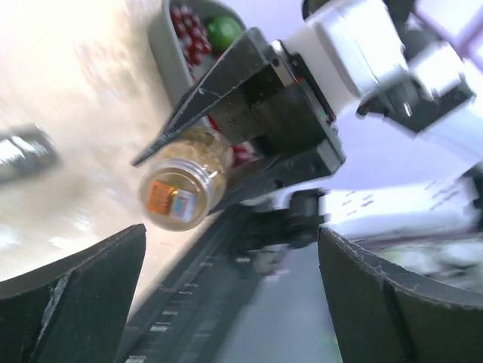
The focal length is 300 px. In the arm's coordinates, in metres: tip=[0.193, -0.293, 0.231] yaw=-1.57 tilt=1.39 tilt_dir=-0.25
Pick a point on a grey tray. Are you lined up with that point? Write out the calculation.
Grey tray: pixel (167, 51)
Where the gripper would land if lowered straight down: (41, 268)
Offset right in the picture ≈ 0.067 m
Offset up in the picture ≈ 0.304 m
Picture right, in the arm's axes = (cos(yaw), sin(yaw)) = (cos(-1.57), sin(-1.57)) = (0.001, -1.000)
Picture up, in the arm's axes = (-sin(yaw), cos(yaw)) = (1.000, 0.001)
Move = offset right · picture right + offset up · picture up = 0.067 · (0.001, -1.000) + 0.304 · (1.000, 0.001) = (0.304, -0.067) m
Target = tip + move = (0.193, -0.293) + (0.304, -0.067) = (0.497, -0.360) m
Length of the move = √(0.304² + (-0.067)²) = 0.311 m
Lined up (within 0.02 m)? 0.311 ≥ 0.02, so no
